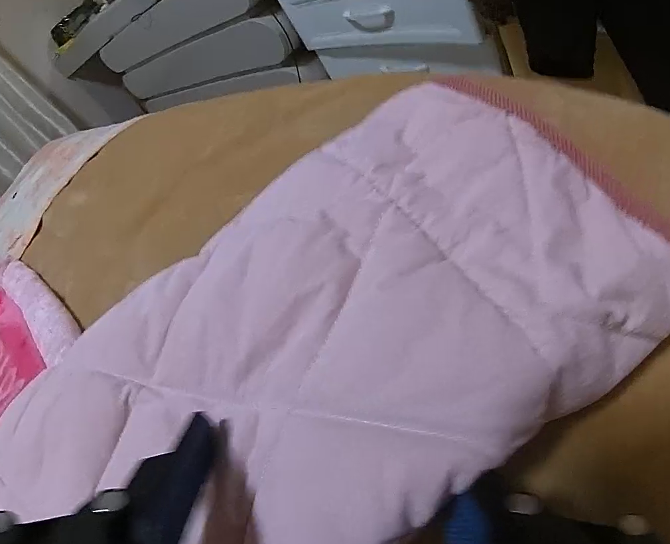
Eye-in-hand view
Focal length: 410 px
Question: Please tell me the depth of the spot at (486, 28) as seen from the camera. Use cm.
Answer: The distance from the camera to the spot at (486, 28) is 72.2 cm.

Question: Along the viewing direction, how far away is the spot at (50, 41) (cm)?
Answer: The distance from the camera to the spot at (50, 41) is 177.0 cm.

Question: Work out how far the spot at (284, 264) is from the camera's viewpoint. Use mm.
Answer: The range from the camera to the spot at (284, 264) is 128 mm.

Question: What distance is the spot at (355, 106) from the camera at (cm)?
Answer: The distance from the camera to the spot at (355, 106) is 22.4 cm.

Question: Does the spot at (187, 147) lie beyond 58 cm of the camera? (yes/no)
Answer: No

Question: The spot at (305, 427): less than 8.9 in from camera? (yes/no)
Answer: Yes

